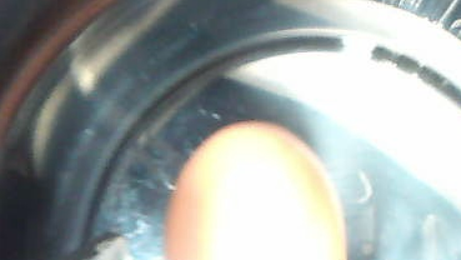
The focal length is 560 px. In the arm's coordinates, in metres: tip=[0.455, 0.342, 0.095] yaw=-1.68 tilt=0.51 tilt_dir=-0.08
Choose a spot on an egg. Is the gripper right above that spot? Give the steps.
Egg: pixel (254, 226)
Going straight down, the gripper lands at: (306, 245)
Gap right in the image ≈ -0.011 m
Gap up in the image ≈ 0.005 m
Image right, in the arm's axes = (cos(yaw), sin(yaw)) = (cos(-1.68), sin(-1.68)) = (-0.109, -0.994)
Image up, in the arm's axes = (-sin(yaw), cos(yaw)) = (0.994, -0.109)
Move = gap right × image right + gap up × image up = -0.011 × (-0.109, -0.994) + 0.005 × (0.994, -0.109) = (0.006, 0.010) m
Target = tip + move = (0.455, 0.342) + (0.006, 0.010) = (0.461, 0.352) m
Length of the move = √(0.006² + 0.010²) = 0.012 m
Lined up (within 0.02 m)? 0.012 < 0.02, so yes
